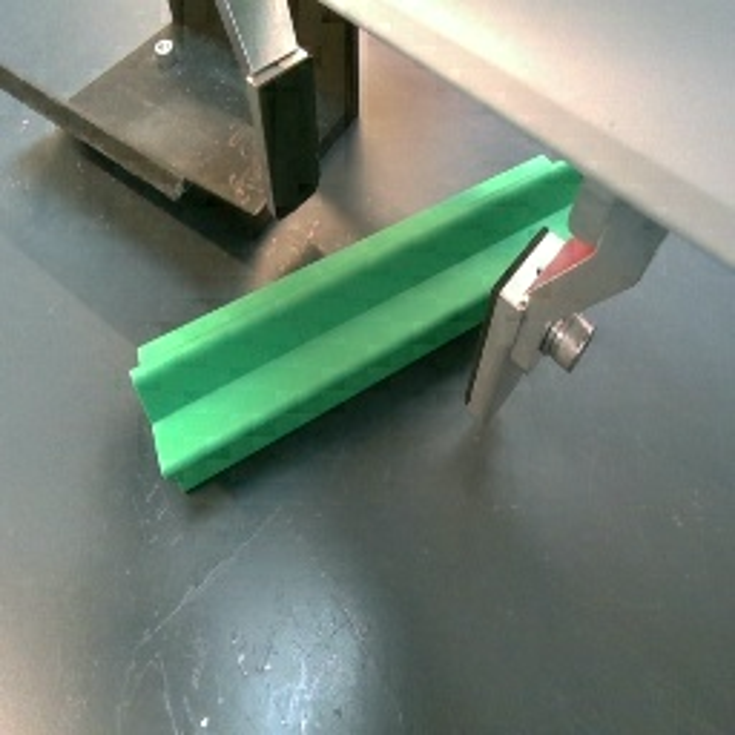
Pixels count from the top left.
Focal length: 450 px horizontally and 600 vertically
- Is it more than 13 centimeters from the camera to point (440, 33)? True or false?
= False.
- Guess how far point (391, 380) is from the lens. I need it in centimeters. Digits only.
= 15.0
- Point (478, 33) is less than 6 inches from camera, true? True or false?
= True.
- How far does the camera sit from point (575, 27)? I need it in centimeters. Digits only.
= 6.2
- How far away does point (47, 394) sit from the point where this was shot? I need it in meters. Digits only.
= 0.150
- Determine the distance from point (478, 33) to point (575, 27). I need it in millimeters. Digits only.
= 14
